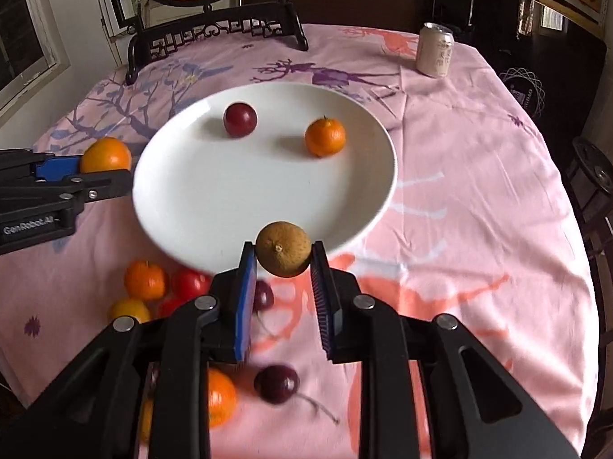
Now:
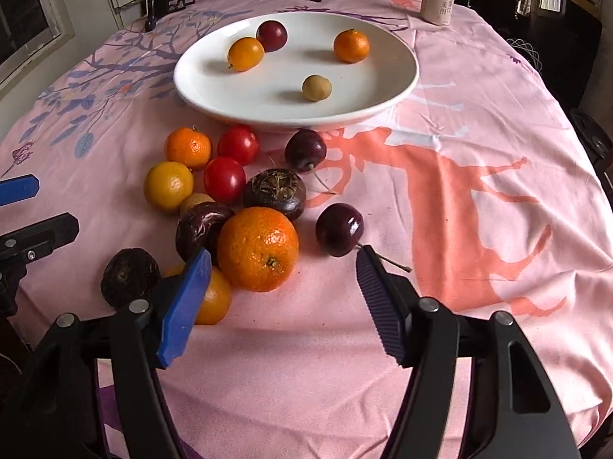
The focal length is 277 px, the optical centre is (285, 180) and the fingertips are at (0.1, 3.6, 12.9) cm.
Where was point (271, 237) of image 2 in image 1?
[207, 400]
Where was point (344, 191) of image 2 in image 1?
[291, 336]
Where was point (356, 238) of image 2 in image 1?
[292, 393]
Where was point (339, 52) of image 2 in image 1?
[310, 147]
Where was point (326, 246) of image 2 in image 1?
[262, 398]
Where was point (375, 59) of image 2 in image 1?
[352, 150]
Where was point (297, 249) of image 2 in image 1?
[235, 400]
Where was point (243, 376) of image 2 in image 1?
out of view
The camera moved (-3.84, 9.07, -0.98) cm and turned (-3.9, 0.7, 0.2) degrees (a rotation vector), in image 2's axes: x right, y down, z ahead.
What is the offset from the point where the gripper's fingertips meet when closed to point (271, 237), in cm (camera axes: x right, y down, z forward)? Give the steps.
In image 1: (207, 400)
Lens distortion: too large to triangulate
Estimated depth: about 13.4 cm
Right of the camera = (x - centre x) * depth / focal length = (271 - 285) * 13.4 / 277 = -0.7 cm
Down from the camera = (y - centre y) * depth / focal length = (237 - 180) * 13.4 / 277 = 2.8 cm
From the fingertips = (right, down, depth) - fingertips = (-0.7, 2.8, 13.4) - (0.1, 3.6, 12.9) = (-0.8, -0.8, 0.5) cm
Would closing now pinch that exact spot? maybe
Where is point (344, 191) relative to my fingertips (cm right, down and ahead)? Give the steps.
In image 1: (291, 336)
Lens distortion: too large to triangulate
Estimated depth: about 19.0 cm
Right of the camera = (x - centre x) * depth / focal length = (344 - 285) * 19.0 / 277 = 4.0 cm
Down from the camera = (y - centre y) * depth / focal length = (191 - 180) * 19.0 / 277 = 0.8 cm
From the fingertips = (right, down, depth) - fingertips = (4.0, 0.8, 19.0) - (0.1, 3.6, 12.9) = (3.9, -2.8, 6.1) cm
Would closing now pinch that exact spot? no
